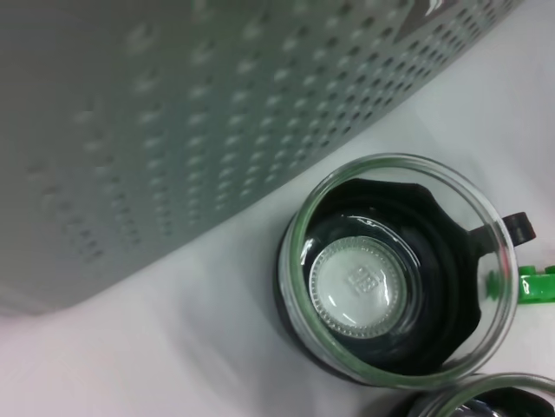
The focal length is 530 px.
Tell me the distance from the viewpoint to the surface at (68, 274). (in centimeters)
14.4 cm from the camera.

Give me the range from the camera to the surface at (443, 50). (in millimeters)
The depth is 186 mm.

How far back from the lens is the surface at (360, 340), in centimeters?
20.0 cm.

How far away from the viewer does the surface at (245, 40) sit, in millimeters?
The surface at (245, 40) sits about 88 mm away.

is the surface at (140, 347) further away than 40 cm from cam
no

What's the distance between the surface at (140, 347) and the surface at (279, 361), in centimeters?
About 5.0 cm, straight-line.

